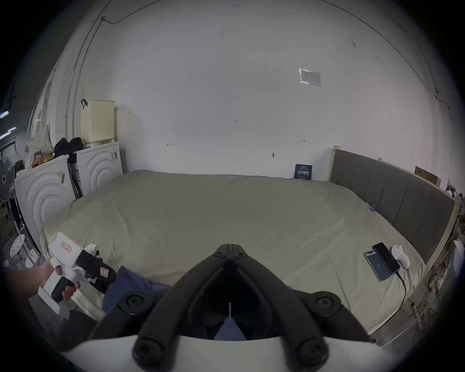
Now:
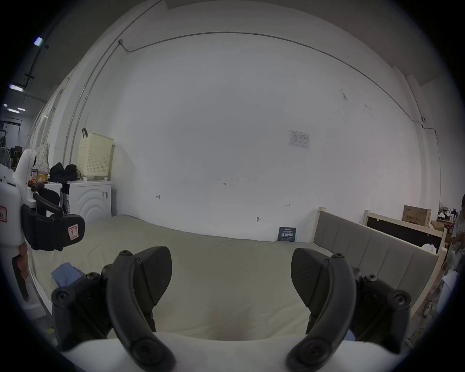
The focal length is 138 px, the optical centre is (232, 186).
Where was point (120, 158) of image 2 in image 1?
[125, 117]
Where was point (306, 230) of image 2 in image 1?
[323, 168]
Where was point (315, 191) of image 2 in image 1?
[329, 130]
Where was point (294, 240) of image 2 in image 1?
[311, 178]
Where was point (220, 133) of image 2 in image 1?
[227, 73]
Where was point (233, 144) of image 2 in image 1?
[242, 81]
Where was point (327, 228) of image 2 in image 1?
[344, 166]
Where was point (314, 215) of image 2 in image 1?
[329, 153]
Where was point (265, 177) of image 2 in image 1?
[278, 113]
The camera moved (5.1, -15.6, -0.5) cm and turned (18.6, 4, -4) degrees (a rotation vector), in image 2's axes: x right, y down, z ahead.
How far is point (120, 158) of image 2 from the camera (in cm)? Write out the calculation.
Same point in image 1: (125, 117)
Lens distortion: too large to triangulate
Estimated depth: about 124.3 cm
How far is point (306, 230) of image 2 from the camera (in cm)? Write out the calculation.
Same point in image 1: (323, 168)
Lens distortion: too large to triangulate
Estimated depth: about 118.4 cm
